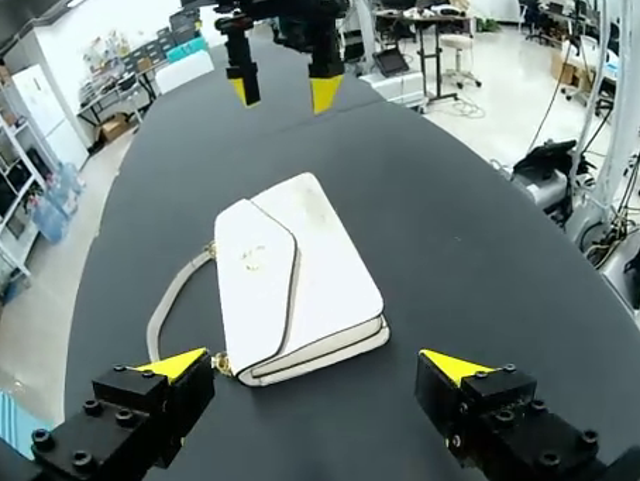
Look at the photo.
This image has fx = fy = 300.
Operator: Give a pixel on the bag, and its distance along the optical axis in metres.
Robot: (292,277), 0.25m
Operator: Taking 0.44m as the threshold, is the spot at (550,205) beyond it from the camera?
Robot: yes
